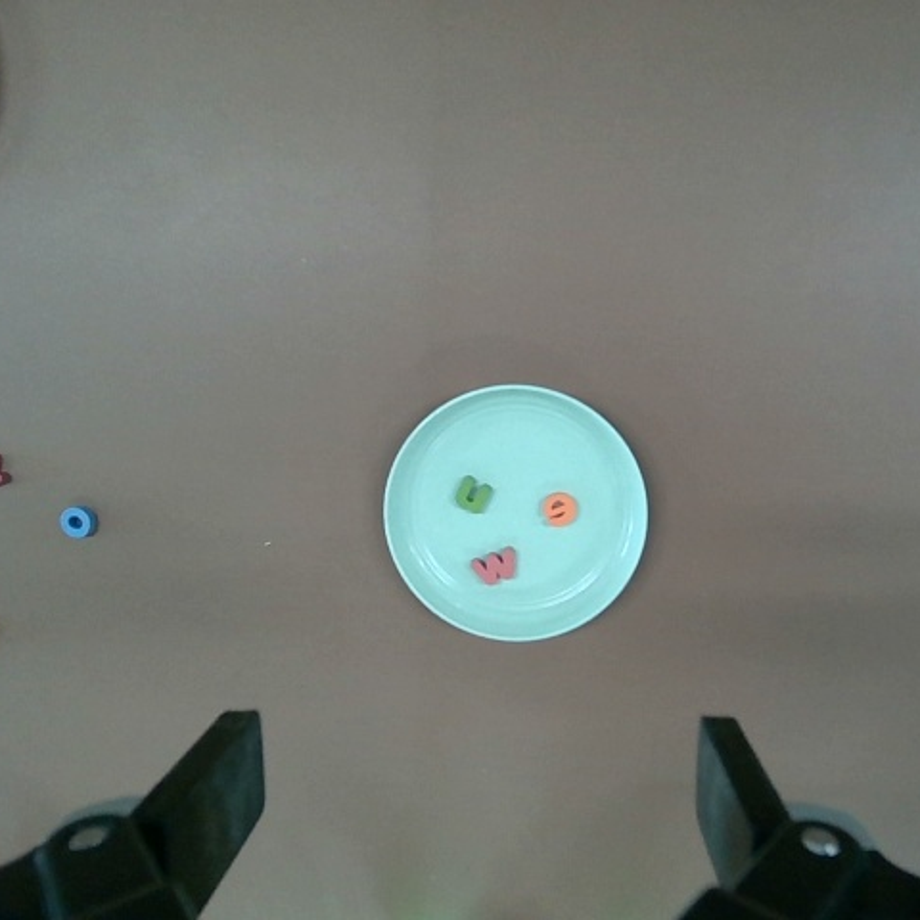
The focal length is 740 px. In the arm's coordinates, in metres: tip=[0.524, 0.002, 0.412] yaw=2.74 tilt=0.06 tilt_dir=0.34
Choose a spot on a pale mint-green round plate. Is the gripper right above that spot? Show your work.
Pale mint-green round plate: at (528, 441)
Going straight down, the gripper lands at: (539, 457)
Gap right in the picture ≈ -0.009 m
Gap up in the picture ≈ 0.013 m
Picture right, in the arm's axes = (cos(yaw), sin(yaw)) = (cos(2.74), sin(2.74)) = (-0.920, 0.391)
Picture up, in the arm's axes = (-sin(yaw), cos(yaw)) = (-0.391, -0.920)
Move = gap right × picture right + gap up × picture up = -0.009 × (-0.920, 0.391) + 0.013 × (-0.391, -0.920) = (0.003, -0.015) m
New position = tip + move = (0.524, 0.002) + (0.003, -0.015) = (0.527, -0.013) m
Length of the move = √(0.003² + (-0.015)²) = 0.015 m
Lined up (within 0.02 m)? 0.015 < 0.02, so yes
